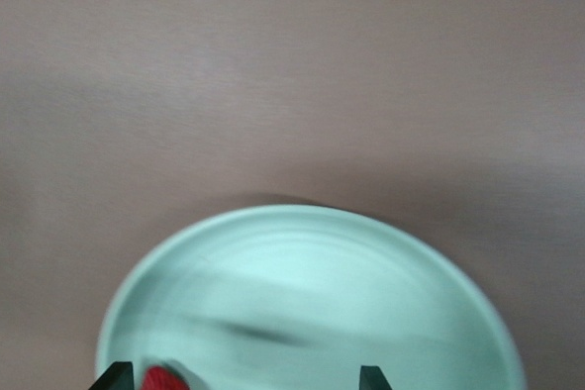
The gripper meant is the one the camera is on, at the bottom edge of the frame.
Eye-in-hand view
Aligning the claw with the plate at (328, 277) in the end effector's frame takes 0.038 metres right and 0.043 metres up.
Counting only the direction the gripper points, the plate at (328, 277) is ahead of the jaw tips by 0.025 metres.
